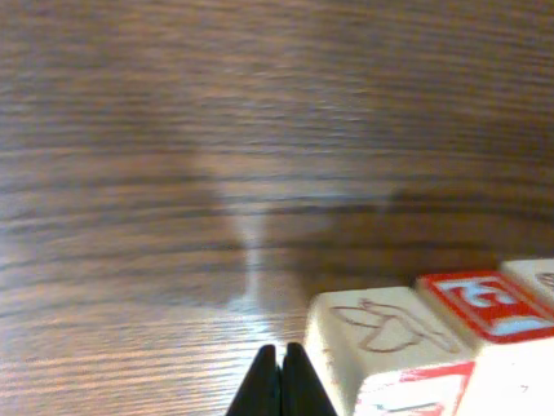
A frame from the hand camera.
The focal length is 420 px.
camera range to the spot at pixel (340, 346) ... 10 cm
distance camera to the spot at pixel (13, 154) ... 8 cm
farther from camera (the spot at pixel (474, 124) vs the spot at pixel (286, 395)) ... the spot at pixel (474, 124)
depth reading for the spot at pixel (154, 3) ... 8 cm
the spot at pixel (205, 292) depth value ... 10 cm
